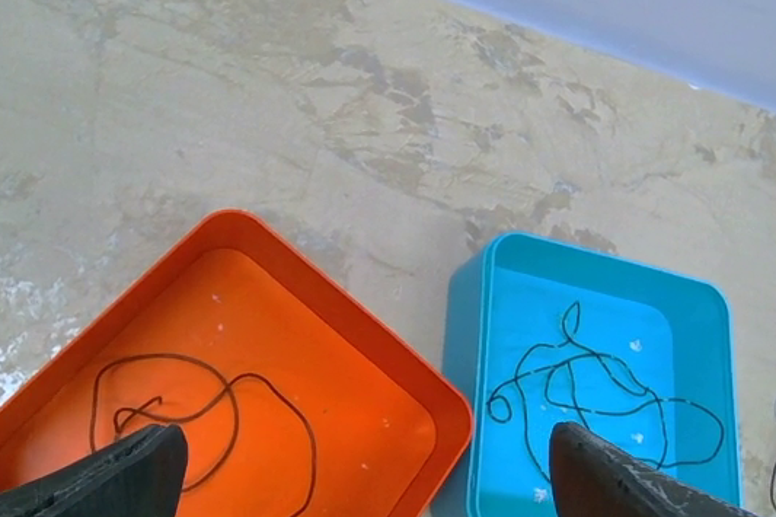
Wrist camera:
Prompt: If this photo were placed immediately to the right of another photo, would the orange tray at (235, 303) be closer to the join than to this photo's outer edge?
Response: yes

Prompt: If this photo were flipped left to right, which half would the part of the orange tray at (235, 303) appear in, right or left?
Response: right

